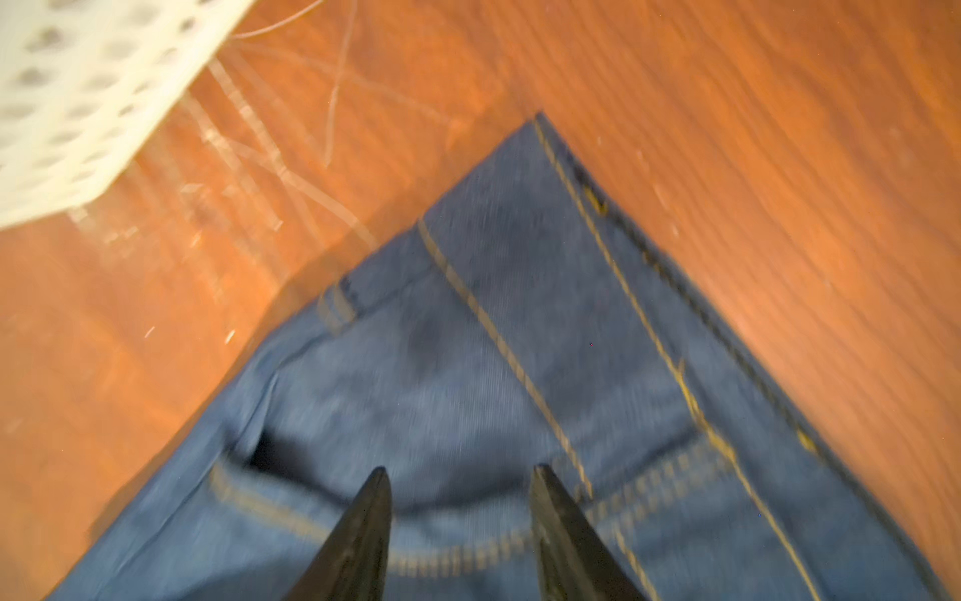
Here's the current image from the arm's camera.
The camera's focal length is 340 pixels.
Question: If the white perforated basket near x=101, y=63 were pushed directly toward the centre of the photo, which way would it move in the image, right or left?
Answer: right

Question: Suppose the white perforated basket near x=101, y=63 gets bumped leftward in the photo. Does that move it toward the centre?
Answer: no

